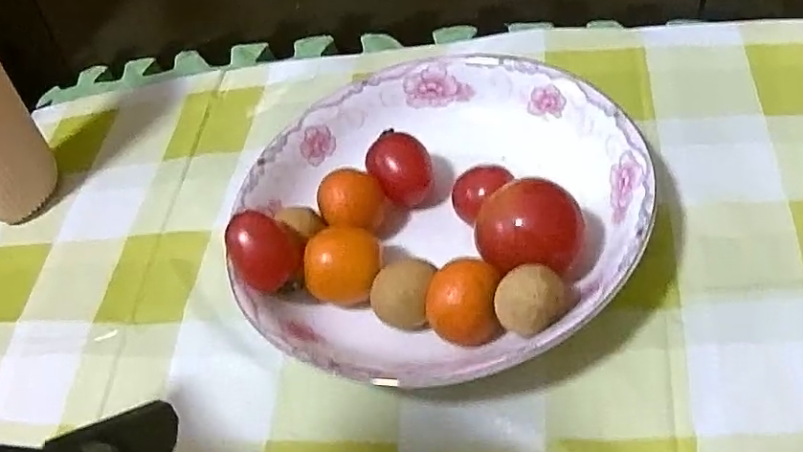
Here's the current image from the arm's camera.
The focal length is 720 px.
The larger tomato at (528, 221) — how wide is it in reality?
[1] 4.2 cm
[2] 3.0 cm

1

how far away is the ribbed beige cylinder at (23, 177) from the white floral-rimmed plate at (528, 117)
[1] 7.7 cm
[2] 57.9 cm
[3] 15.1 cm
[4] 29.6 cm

4

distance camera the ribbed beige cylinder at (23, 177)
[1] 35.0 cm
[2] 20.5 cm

1

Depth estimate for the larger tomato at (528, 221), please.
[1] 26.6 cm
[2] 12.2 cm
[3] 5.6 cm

1

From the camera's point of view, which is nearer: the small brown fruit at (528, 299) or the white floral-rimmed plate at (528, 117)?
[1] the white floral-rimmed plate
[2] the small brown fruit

2

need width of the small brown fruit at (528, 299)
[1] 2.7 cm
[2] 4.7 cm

1

